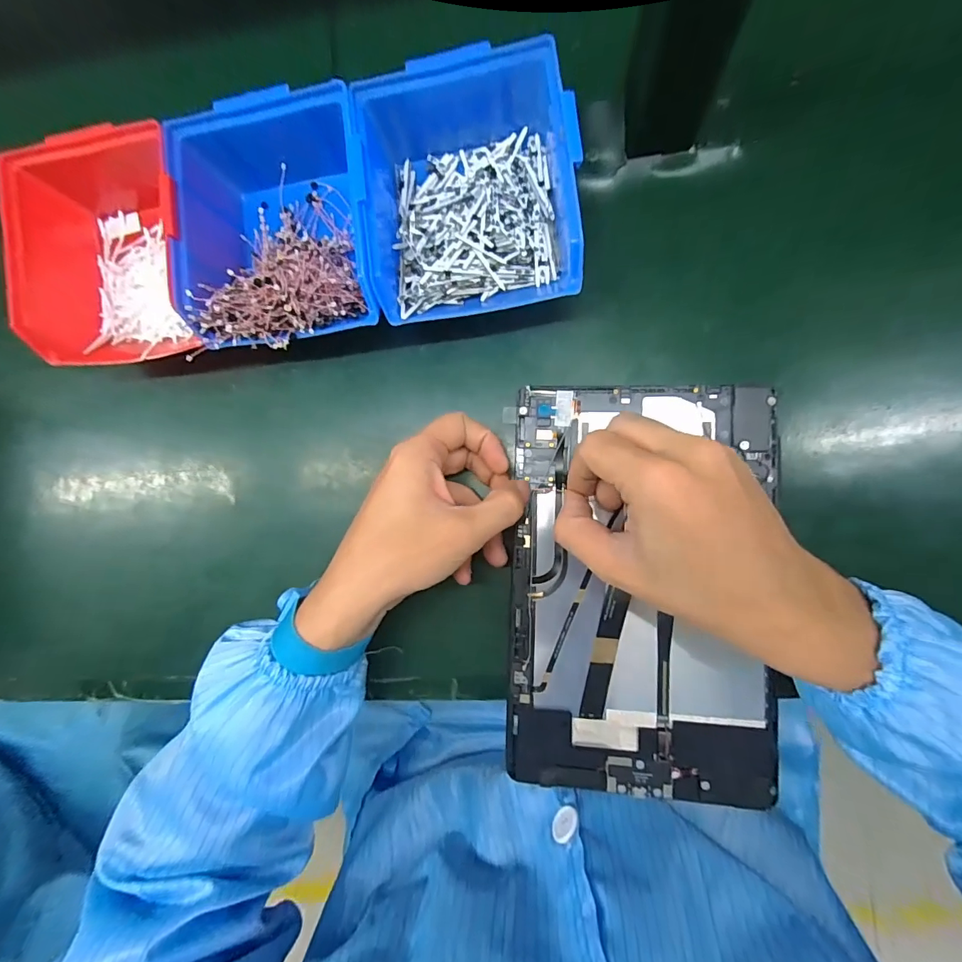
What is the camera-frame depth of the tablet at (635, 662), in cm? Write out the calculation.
Edge pixels: (643, 388), (641, 797)
Physical size across the line of sight ~ 24.3 cm
Size in pixels = sqrt((643 - 641)**2 + (797 - 388)**2) = 409 px
Focal length ~ 460 px
Distance from the camera = focal length * physical size / size in pixels = 460 * 24.3 / 409 = 27.3 cm
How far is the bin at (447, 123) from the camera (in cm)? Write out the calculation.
Edge pixels: (456, 49), (491, 312)
Physical size across the line of sight ~ 16.5 cm
Size in pixels = sqrt((491 - 456)**2 + (312 - 49)**2) = 265 px
Distance from the camera = focal length * physical size / size in pixels = 460 * 16.5 / 265 = 28.6 cm
